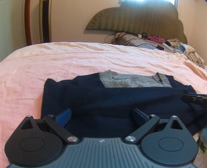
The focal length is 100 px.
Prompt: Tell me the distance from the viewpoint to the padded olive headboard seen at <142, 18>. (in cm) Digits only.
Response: 107.1

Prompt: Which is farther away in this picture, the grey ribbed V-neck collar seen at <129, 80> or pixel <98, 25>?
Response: pixel <98, 25>

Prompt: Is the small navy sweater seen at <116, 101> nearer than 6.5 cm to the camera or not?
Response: No

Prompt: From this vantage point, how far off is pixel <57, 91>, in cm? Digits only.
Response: 16.2

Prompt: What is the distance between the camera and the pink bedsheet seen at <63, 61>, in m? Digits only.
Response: 0.277

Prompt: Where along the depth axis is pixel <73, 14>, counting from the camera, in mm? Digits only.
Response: 911

